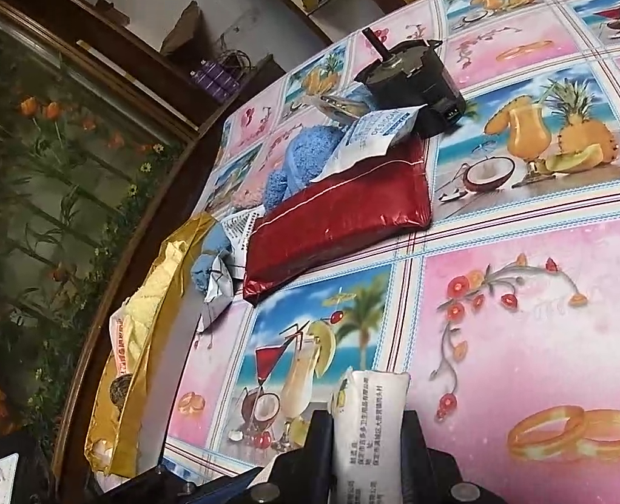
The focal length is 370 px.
* **the colourful printed cloth at 551,308 observed depth:** 12.9cm
* **the point at 408,277 depth (from camera):** 19.8cm
* **the colourful printed cloth at 551,308 to the point at 97,274 dist:** 132.0cm
* **lens-to-point at 275,496 distance:** 6.8cm
* **the point at 270,46 z-depth:** 167.3cm
